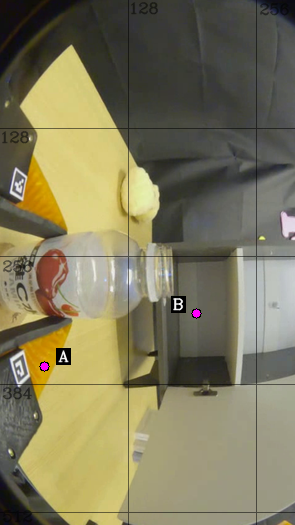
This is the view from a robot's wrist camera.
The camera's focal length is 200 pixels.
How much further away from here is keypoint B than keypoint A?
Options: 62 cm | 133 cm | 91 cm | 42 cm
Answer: 62 cm
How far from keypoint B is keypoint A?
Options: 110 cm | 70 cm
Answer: 70 cm
